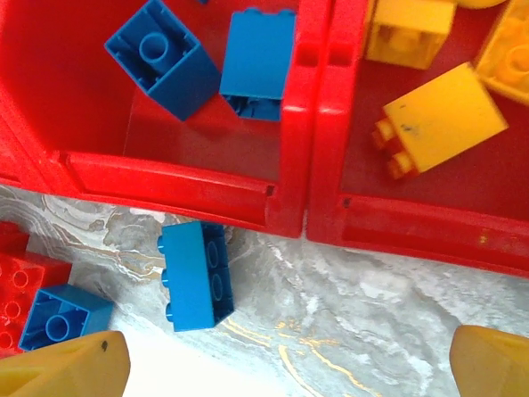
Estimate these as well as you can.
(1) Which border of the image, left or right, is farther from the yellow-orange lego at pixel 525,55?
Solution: left
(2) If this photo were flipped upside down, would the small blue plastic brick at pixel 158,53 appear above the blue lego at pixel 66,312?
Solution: no
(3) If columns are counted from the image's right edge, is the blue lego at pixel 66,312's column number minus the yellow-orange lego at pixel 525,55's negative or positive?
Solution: positive
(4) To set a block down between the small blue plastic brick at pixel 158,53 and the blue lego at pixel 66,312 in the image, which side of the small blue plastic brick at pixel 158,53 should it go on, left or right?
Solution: left
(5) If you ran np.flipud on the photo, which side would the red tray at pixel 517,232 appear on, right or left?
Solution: right
